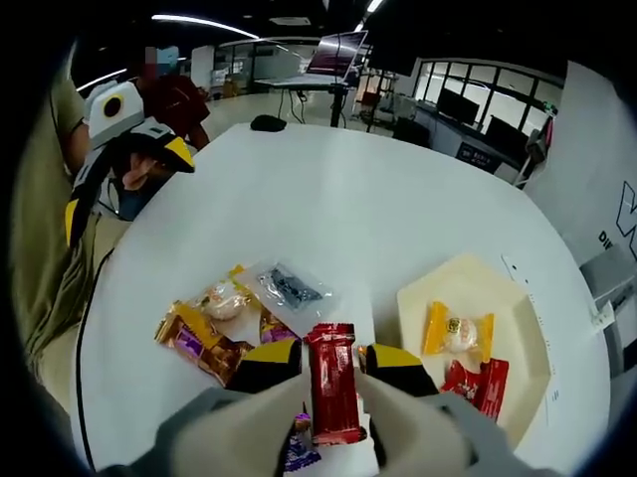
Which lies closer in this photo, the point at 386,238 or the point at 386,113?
the point at 386,238

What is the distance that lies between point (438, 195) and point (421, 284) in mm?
254

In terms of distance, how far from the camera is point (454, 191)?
37.4 centimetres

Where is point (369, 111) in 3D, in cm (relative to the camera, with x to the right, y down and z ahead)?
(76.4, -268.2, 340.7)

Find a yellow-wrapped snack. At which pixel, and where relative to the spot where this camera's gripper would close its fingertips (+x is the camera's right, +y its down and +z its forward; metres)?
[458, 333], offset (0.094, 0.015, 0.012)

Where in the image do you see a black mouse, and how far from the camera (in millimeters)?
(267, 122), 437 millimeters

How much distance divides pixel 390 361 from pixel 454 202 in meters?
0.35

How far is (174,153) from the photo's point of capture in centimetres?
13.9

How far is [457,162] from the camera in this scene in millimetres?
545

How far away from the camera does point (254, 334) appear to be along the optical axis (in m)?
0.14

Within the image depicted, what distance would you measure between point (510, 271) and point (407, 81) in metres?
5.06

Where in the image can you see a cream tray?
(448, 288)

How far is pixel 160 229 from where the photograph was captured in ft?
0.63

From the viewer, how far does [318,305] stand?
0.512 feet

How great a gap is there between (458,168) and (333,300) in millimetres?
572

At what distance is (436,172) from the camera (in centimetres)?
42.3

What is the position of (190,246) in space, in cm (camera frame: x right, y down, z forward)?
(-14.7, -0.2, 18.5)

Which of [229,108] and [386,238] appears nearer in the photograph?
[386,238]

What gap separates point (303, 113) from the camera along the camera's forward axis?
3.16 metres

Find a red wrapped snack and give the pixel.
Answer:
[333, 383]

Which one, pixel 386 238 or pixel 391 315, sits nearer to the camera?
pixel 391 315
